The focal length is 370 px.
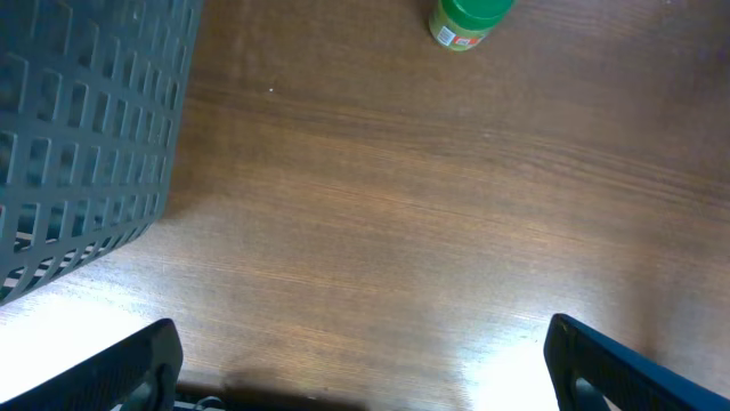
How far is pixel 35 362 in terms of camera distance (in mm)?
417

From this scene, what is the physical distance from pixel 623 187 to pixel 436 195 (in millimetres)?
223

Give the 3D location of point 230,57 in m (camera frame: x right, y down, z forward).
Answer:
(-0.152, -0.166, 0.411)

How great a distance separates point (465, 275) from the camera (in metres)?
0.431

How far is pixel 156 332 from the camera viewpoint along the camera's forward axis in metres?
0.085

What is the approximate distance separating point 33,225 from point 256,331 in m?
0.261

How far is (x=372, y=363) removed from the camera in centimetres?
43.2

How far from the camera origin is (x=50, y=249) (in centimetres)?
22.6

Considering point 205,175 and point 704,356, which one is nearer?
point 205,175

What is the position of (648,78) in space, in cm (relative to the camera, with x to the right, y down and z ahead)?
(32.9, -15.0, 42.8)

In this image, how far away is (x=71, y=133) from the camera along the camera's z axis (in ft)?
0.727

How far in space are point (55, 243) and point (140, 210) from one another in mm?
124

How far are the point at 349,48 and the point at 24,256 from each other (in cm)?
34.0

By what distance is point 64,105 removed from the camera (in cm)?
21.0

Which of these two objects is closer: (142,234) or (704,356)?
(142,234)

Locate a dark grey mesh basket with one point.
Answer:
(79,148)

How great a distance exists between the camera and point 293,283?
16.70 inches
